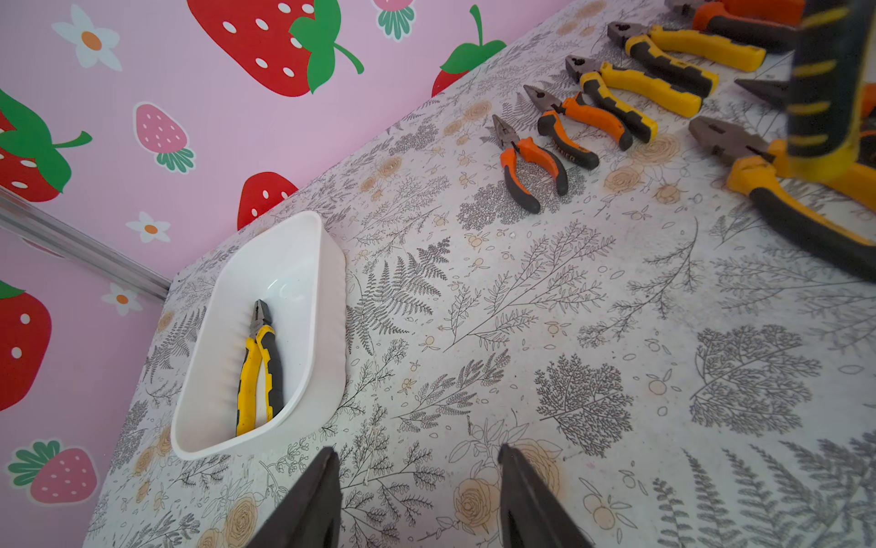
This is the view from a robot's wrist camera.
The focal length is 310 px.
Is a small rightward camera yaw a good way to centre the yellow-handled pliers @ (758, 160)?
yes
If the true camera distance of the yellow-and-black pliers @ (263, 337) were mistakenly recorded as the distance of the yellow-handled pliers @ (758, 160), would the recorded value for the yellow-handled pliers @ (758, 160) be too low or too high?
too high
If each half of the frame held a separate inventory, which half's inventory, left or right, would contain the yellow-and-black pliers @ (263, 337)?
left
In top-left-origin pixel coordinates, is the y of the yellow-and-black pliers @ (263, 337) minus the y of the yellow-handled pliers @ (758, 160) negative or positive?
positive
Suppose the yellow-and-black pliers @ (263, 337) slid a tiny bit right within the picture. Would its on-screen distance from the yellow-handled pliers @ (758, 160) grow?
no
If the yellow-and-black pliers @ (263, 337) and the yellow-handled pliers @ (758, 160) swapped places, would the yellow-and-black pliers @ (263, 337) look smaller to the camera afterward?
no
